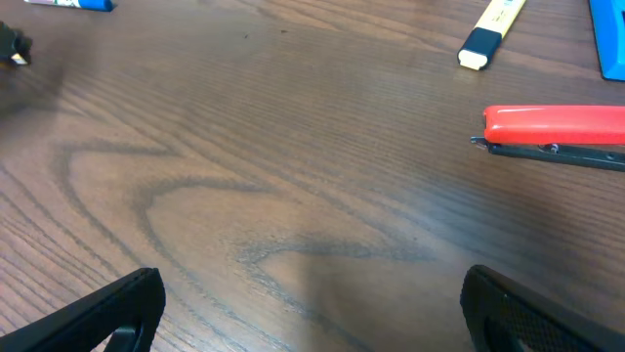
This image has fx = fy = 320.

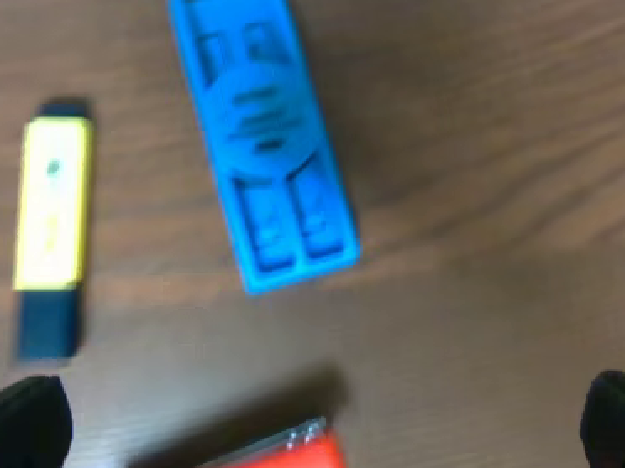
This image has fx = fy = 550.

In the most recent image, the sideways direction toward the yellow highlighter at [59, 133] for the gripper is left.
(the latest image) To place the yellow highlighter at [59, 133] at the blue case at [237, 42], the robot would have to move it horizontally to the right in the image.
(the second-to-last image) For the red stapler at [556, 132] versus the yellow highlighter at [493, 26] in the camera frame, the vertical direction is down.
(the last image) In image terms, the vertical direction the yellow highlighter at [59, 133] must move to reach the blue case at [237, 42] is up.
